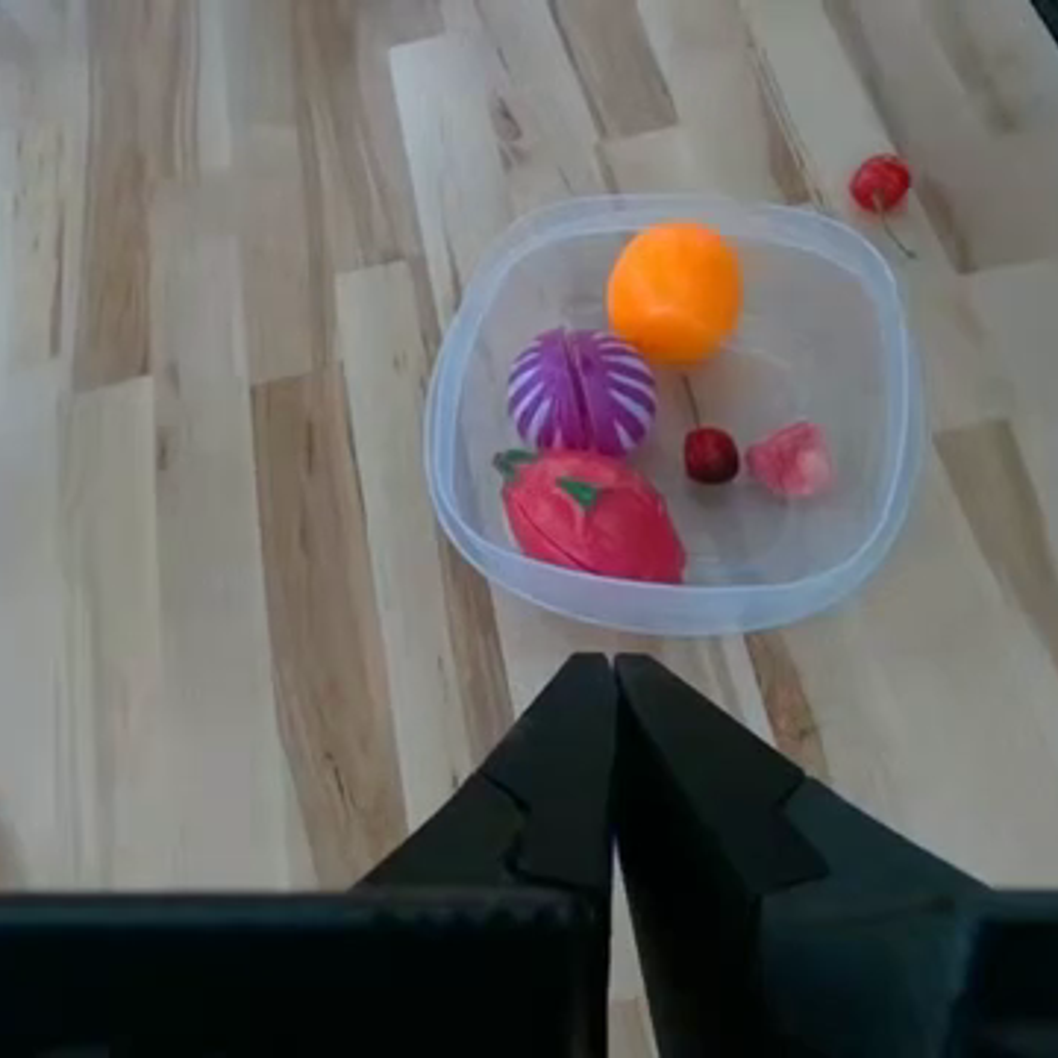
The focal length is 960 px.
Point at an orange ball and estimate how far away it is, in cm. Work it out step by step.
Position in the image: (671, 295)
Endpoints: (674, 224), (674, 365)
Size in pixels = 365 - 224 = 141 px
Real size ≈ 5.4 cm
Depth = focal length × real size / size in pixels = 960 × 5.4 / 141 = 36.8 cm
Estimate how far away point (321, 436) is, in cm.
40.2
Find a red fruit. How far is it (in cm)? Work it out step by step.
Position in the image: (586, 515)
Endpoints: (507, 503), (670, 524)
Size in pixels = √((670 - 507)² + (524 - 503)²) = 164 px
Real size ≈ 5.9 cm
Depth = focal length × real size / size in pixels = 960 × 5.9 / 164 = 34.5 cm
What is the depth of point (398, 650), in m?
0.36
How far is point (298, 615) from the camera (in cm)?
37.0
